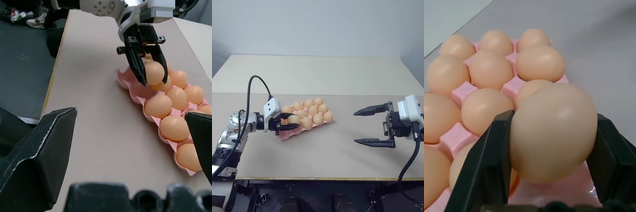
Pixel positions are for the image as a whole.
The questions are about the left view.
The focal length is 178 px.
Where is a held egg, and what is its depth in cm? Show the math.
Location: (154, 73)
Edge pixels: (153, 61), (156, 84)
Span in pixels = √((156 − 153)² + (84 − 61)²) = 23 px
Actual span ≈ 4.1 cm
Distance = focal length × actual span ÷ span in pixels = 178 × 4.1 ÷ 23 = 31.7 cm
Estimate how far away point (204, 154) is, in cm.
8.5
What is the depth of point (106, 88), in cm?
34.7
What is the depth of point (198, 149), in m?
0.091
